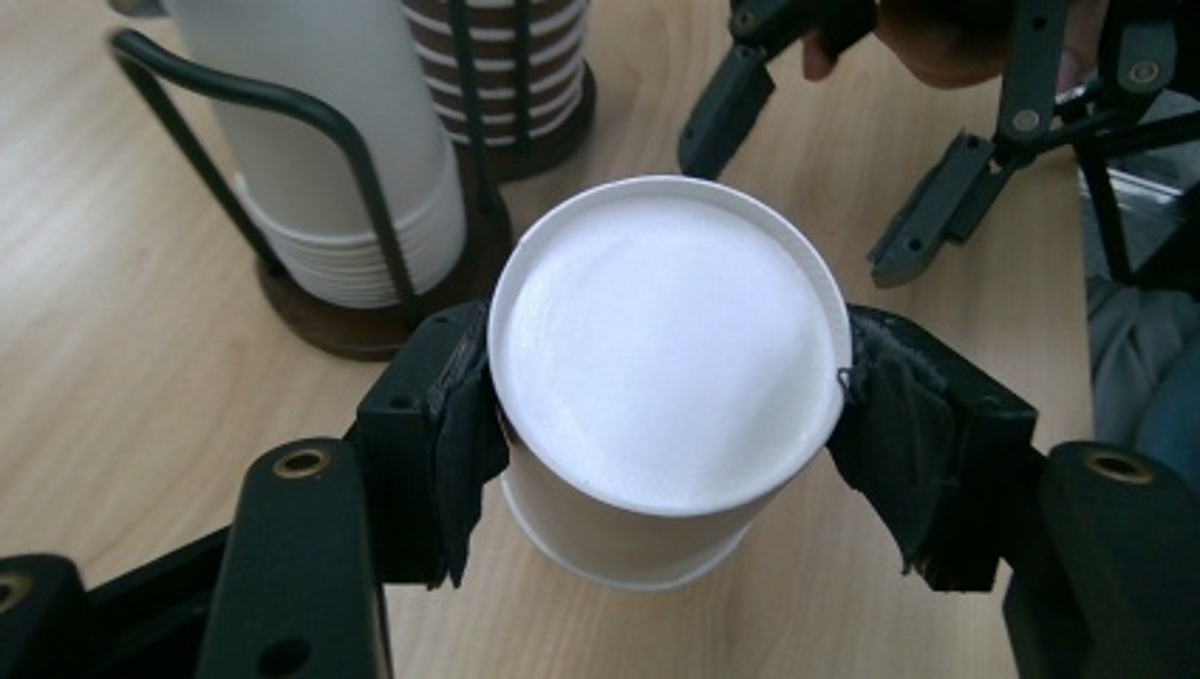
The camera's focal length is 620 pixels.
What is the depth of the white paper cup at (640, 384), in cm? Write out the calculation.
Actual size ≈ 5.1 cm
Edge pixels: (501, 400), (847, 362)
Size in the image = √((847 − 501)² + (400 − 362)²) = 348 px
Distance = focal length × actual size / size in the image = 620 × 5.1 / 348 = 9.1 cm
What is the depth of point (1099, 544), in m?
0.05
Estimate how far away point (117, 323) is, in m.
0.25
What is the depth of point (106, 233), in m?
0.27
